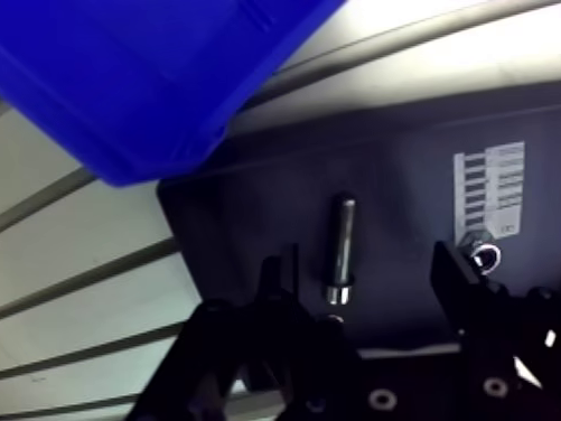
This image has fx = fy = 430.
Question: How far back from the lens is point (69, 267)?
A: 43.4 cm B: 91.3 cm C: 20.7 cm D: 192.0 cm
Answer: C

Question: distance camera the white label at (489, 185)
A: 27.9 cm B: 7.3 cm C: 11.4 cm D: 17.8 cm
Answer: D

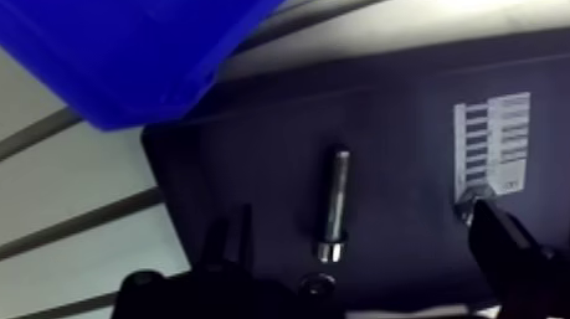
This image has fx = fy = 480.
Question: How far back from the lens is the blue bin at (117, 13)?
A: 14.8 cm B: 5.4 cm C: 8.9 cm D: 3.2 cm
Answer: A

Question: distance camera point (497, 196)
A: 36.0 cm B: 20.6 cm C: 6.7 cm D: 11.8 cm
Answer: B

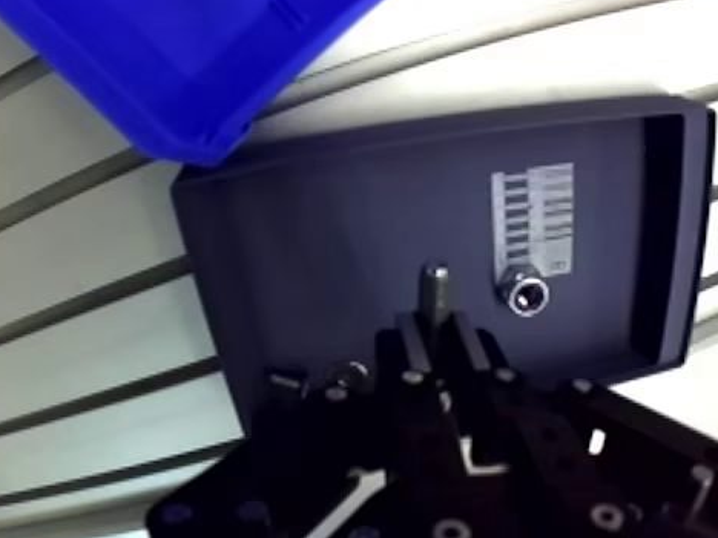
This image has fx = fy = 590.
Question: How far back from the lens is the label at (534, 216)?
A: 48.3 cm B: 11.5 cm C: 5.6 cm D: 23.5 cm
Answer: D

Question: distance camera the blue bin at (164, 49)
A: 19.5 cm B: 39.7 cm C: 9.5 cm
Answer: A

